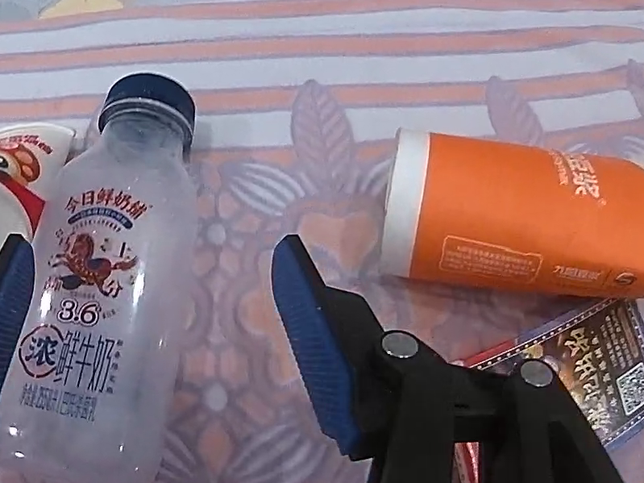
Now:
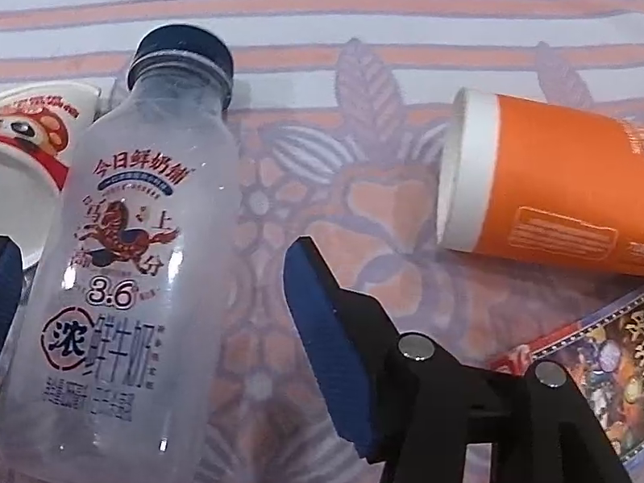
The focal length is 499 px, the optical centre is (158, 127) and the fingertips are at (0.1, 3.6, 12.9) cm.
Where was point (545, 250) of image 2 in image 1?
[476, 275]
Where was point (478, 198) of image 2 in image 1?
[406, 230]
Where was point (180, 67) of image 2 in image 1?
[144, 113]
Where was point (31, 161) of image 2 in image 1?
[7, 192]
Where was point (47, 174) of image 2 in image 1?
[20, 205]
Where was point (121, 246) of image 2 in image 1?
[87, 272]
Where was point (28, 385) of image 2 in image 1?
[10, 390]
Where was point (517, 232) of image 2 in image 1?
[446, 259]
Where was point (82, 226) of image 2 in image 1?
[54, 255]
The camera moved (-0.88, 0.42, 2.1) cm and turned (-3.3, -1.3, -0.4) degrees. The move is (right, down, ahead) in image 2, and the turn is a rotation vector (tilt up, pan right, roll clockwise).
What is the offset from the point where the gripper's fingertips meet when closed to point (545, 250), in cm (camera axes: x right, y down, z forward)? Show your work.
Match in image 1: (476, 275)
Lens distortion: too large to triangulate
Estimated depth ~ 10.8 cm
Right of the camera ~ 11.2 cm
Down from the camera ~ 3.5 cm
Offset = (right, down, depth) - fingertips = (11.2, 3.5, 10.8) - (0.1, 3.6, 12.9) = (11.1, -0.1, -2.1) cm
Would the fingertips close on that exact spot? no
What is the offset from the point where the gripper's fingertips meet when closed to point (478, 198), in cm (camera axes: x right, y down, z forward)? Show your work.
Match in image 1: (406, 230)
Lens distortion: too large to triangulate
Estimated depth ~ 11.6 cm
Right of the camera ~ 8.9 cm
Down from the camera ~ 2.0 cm
Offset = (right, down, depth) - fingertips = (8.9, 2.0, 11.6) - (0.1, 3.6, 12.9) = (8.8, -1.6, -1.3) cm
Would the fingertips close on that exact spot? no
